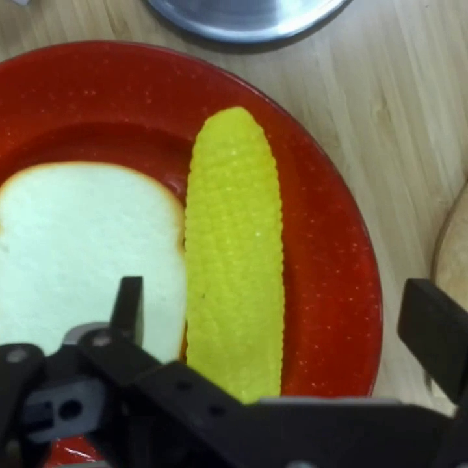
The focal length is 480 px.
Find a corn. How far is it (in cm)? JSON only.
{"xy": [234, 205], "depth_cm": 17.8}
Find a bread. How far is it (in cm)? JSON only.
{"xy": [87, 229], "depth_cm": 22.5}
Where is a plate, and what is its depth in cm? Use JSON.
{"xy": [84, 101], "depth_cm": 21.7}
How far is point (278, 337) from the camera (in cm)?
19.4
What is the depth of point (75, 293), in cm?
23.2
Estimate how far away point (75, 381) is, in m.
0.111
